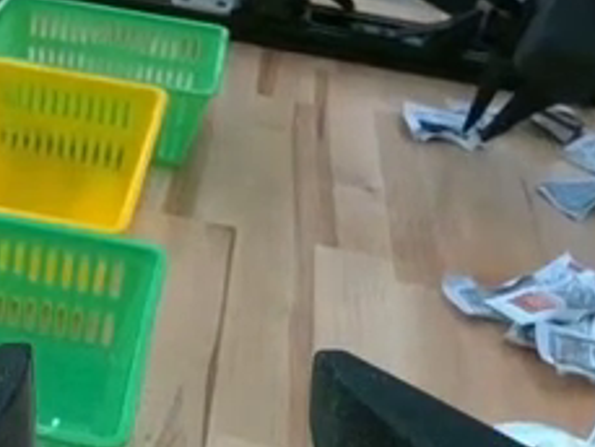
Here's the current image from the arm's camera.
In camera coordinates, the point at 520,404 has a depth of 41.0 cm.
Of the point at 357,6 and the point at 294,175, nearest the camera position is the point at 294,175.
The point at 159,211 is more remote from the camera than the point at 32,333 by 11.7 cm.
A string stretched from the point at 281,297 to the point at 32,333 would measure 13.2 cm.
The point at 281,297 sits 43.3 cm from the camera.
